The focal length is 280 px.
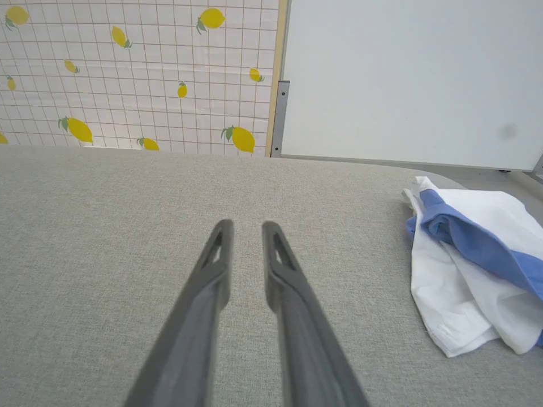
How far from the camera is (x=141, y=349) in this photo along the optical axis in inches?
7.33

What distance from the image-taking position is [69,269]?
22.6 centimetres

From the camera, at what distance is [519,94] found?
1.074m

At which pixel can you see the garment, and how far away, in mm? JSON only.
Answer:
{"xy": [463, 282], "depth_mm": 261}

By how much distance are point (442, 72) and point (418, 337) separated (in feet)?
3.533

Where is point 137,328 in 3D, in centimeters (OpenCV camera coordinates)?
(-9.9, 9.3, 19.7)

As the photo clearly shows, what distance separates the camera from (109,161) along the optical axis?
0.400 m

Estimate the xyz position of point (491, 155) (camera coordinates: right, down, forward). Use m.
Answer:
(0.878, -0.194, 1.206)

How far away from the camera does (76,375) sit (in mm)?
168

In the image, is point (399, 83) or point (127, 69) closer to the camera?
point (127, 69)

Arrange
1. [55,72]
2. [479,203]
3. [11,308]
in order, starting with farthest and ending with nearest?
[55,72], [479,203], [11,308]

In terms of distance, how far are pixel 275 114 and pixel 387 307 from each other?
2.881 ft

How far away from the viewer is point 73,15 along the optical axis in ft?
2.393

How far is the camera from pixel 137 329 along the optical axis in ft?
0.643

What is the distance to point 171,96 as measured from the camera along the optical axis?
0.876 metres

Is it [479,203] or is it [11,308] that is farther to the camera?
[479,203]

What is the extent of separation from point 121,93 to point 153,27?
0.764 feet

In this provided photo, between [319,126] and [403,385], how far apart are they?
1004 mm
